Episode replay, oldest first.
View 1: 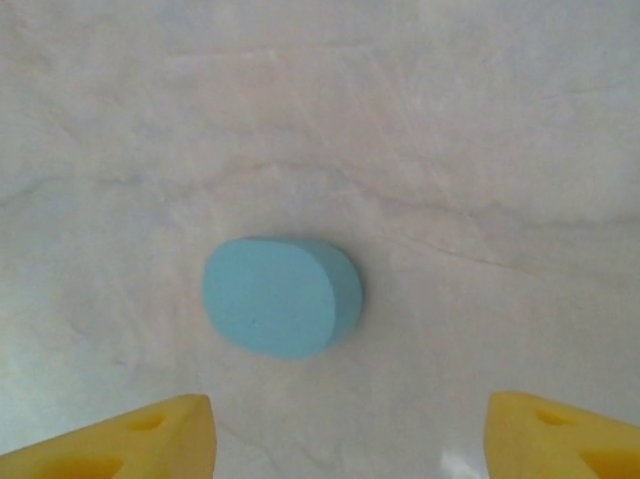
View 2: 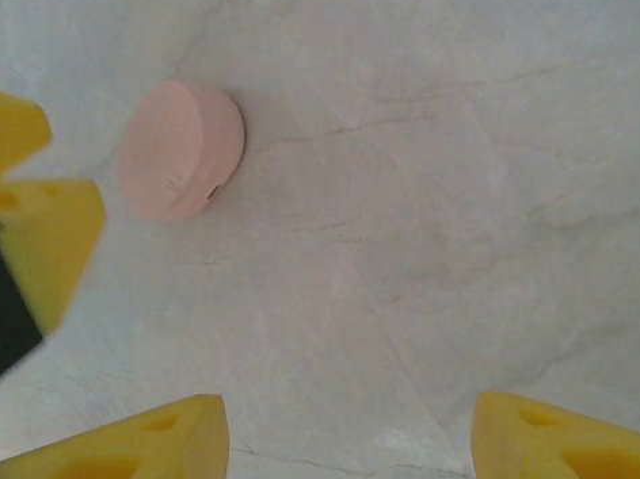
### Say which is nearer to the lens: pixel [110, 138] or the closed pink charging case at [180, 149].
the closed pink charging case at [180, 149]

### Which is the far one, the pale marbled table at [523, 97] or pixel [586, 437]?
the pale marbled table at [523, 97]

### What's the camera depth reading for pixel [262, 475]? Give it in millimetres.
~222mm

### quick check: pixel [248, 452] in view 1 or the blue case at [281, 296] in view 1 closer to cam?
the blue case at [281, 296] in view 1

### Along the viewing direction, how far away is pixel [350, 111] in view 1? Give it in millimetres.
~189mm

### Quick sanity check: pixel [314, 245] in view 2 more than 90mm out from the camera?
yes

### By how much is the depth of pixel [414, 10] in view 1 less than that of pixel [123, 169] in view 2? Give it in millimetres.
44mm

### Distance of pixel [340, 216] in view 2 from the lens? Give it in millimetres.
~180mm

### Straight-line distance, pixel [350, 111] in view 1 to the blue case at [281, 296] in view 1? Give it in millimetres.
~70mm

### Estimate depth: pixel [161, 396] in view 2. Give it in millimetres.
~260mm

